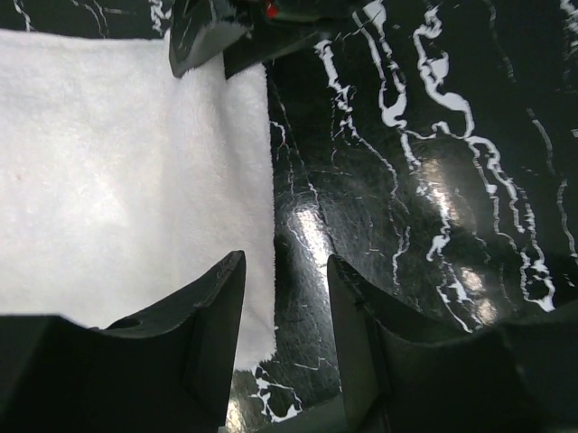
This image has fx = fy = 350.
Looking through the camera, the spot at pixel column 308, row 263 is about 0.252 m away.
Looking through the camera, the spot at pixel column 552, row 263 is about 0.263 m away.
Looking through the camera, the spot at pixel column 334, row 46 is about 0.255 m away.
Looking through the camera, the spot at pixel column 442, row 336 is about 0.068 m away.
